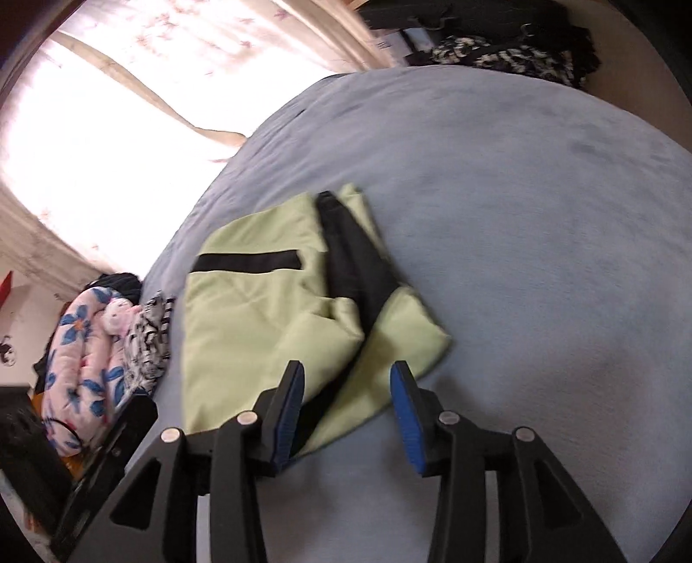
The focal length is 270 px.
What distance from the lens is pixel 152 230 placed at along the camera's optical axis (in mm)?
1082

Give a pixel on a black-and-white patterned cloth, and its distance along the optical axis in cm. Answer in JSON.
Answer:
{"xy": [147, 342], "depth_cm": 48.3}

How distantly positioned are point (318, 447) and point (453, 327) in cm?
13.1

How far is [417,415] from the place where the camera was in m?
0.077

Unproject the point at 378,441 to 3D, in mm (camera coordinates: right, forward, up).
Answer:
(21, 156, -94)

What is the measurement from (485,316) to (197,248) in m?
0.707

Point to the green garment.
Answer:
(268, 312)

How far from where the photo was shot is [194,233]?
703mm

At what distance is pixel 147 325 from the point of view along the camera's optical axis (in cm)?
51.9

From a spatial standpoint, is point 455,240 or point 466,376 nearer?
point 466,376

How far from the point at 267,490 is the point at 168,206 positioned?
1.359m

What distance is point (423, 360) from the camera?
0.501ft

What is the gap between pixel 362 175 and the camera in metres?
0.311

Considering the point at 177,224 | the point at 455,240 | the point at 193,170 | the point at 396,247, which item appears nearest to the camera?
the point at 455,240

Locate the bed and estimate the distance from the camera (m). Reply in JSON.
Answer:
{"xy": [519, 217], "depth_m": 0.155}

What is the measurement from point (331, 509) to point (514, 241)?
227mm

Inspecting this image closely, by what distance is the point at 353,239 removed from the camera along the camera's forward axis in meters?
0.231

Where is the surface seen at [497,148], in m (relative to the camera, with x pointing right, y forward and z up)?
(0.142, 0.192, 0.143)

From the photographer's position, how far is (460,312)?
6.23 inches

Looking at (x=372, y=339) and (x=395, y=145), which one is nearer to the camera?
(x=372, y=339)
